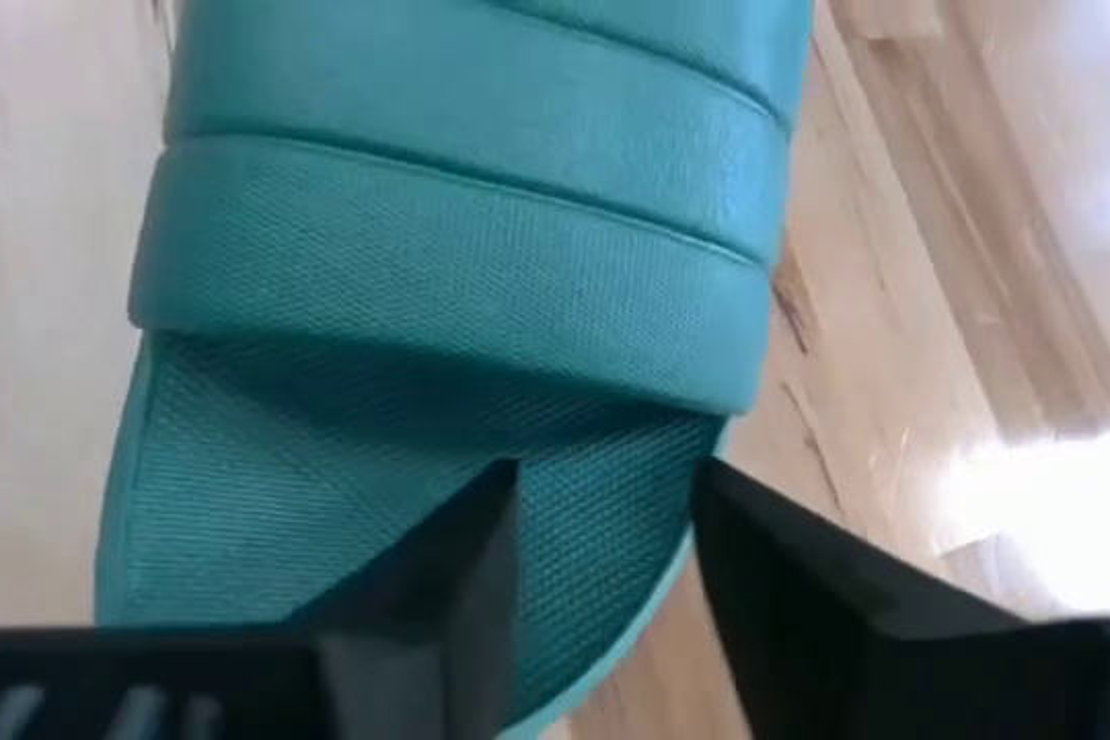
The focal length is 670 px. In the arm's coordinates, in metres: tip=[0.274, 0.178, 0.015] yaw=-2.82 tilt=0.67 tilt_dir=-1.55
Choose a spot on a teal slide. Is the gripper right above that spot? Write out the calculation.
Teal slide: at (459, 309)
Going straight down, the gripper lands at: (615, 483)
Offset right in the image ≈ -0.028 m
Offset up in the image ≈ 0.019 m
Image right, in the arm's axes = (cos(yaw), sin(yaw)) = (cos(-2.82), sin(-2.82)) = (-0.949, -0.316)
Image up, in the arm's axes = (-sin(yaw), cos(yaw)) = (0.316, -0.949)
Move = offset right × image right + offset up × image up = -0.028 × (-0.949, -0.316) + 0.019 × (0.316, -0.949) = (0.033, -0.009) m
Goal = tip + move = (0.274, 0.178) + (0.033, -0.009) = (0.307, 0.169) m
Distance to move = √(0.033² + (-0.009)²) = 0.034 m
Lined up (within 0.02 m)? 0.034 ≥ 0.02, so no
